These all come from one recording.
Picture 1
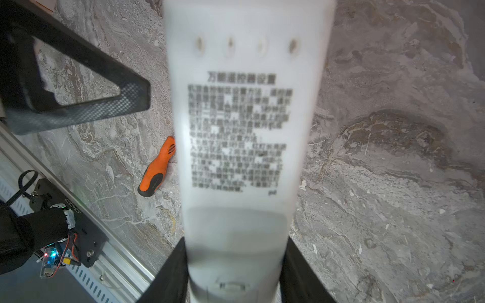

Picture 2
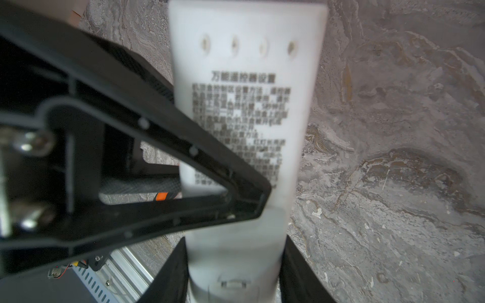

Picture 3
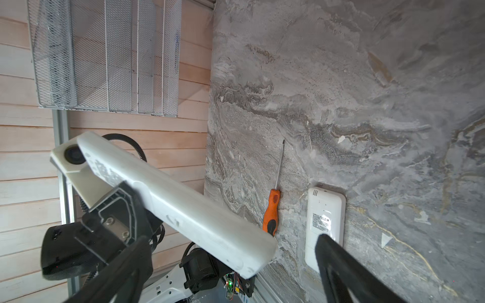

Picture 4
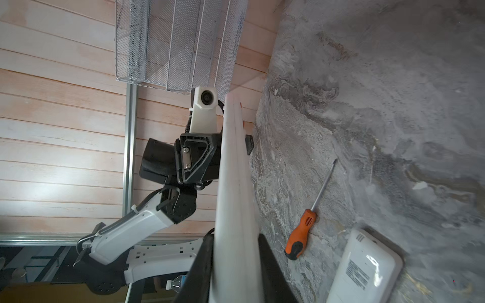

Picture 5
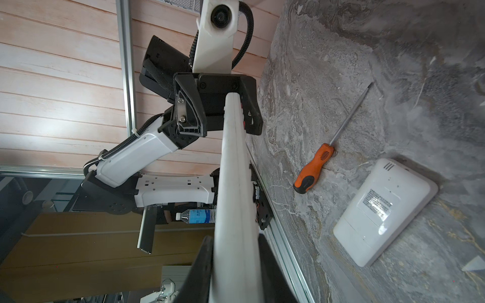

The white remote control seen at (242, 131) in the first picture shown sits 5.4 cm from the camera.
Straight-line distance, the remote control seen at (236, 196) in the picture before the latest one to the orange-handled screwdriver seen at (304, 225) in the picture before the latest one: 28.2 cm.
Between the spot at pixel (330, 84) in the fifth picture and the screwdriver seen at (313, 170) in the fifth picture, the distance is 14.9 cm.
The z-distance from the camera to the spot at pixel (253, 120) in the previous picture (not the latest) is 70.5 cm.
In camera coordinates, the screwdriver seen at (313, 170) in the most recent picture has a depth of 29.7 cm.
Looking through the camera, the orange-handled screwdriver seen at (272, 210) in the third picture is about 35.1 cm away.
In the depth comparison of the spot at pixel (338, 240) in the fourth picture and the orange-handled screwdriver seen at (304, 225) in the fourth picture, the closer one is the spot at pixel (338, 240) in the fourth picture.
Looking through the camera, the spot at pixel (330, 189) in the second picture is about 23.7 cm away.
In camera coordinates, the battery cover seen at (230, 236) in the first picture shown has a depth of 6.9 cm.
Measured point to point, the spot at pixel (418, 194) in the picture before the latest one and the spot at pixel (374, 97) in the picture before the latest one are 12.7 cm apart.
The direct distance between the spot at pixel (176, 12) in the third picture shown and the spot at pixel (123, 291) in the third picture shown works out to 60.0 cm.
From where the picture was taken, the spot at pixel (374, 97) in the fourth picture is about 24.0 cm away.
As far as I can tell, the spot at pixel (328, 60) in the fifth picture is 30.9 cm from the camera.
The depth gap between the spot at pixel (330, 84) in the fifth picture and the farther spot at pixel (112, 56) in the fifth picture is 22.7 cm.
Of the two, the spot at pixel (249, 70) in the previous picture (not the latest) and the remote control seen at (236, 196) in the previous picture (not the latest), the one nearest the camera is the remote control seen at (236, 196) in the previous picture (not the latest).
